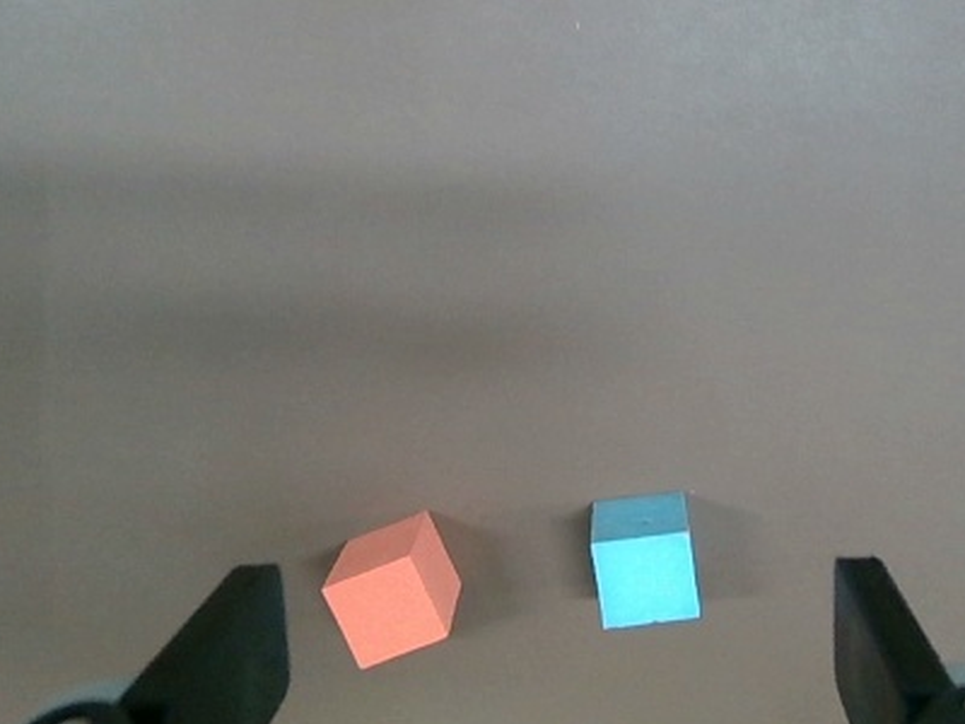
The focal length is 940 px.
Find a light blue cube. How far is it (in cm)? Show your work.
Location: (642, 536)
Edges: (635, 498), (652, 624)
Span in the image = sqrt((652 - 635)**2 + (624 - 498)**2) = 127 px
True span ~ 7.8 cm
Distance = focal length * true span / span in the image = 940 * 7.8 / 127 = 57.7 cm
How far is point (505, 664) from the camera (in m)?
0.64
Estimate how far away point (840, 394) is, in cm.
61.4
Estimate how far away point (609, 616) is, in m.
0.58
